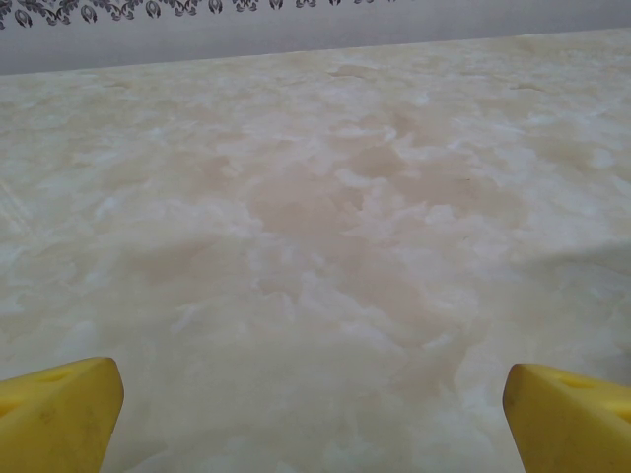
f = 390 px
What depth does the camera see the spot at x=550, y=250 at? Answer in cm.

21.0

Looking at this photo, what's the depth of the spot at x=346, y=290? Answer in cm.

19.6

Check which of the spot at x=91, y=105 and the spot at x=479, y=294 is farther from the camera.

spot at x=91, y=105

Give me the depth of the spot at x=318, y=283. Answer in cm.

19.9

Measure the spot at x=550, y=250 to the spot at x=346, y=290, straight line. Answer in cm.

11.6

